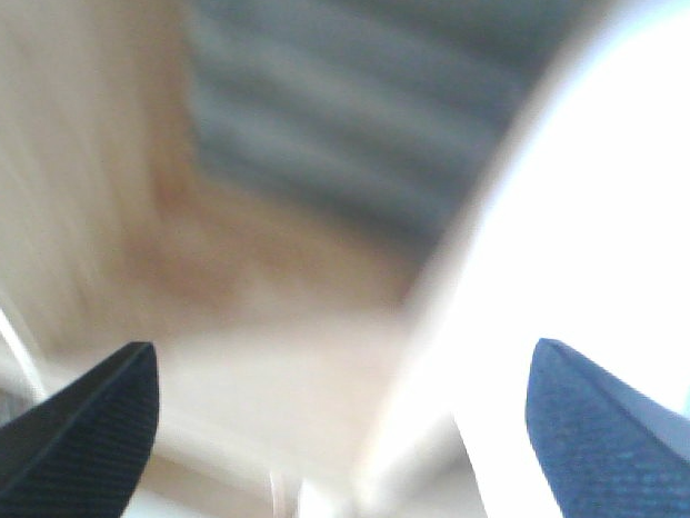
**Question:** The spot at column 238, row 344 is how far from the camera?
**Answer:** Approximately 55.2 cm.

**Question:** The spot at column 26, row 326 is how far from the camera?
**Answer:** Approximately 46.9 cm.

**Question:** The spot at column 575, row 378 is how far from the camera?
**Answer:** Approximately 10.0 cm.

**Question:** The spot at column 19, row 336 is how far from the camera?
**Answer:** Approximately 47.1 cm.

